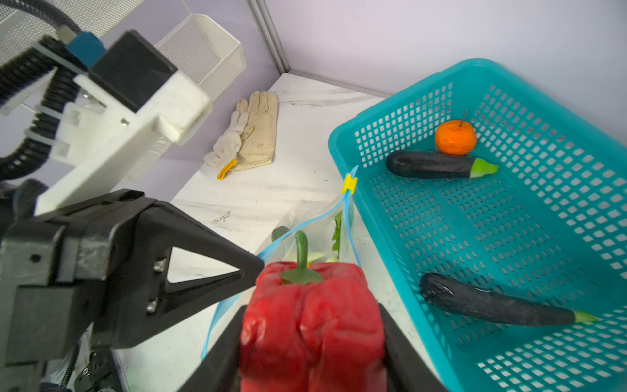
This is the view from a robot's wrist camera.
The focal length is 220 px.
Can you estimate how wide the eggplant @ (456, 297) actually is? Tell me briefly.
Looks like 30 millimetres.

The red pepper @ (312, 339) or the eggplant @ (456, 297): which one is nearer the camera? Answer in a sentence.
The nearer one is the red pepper.

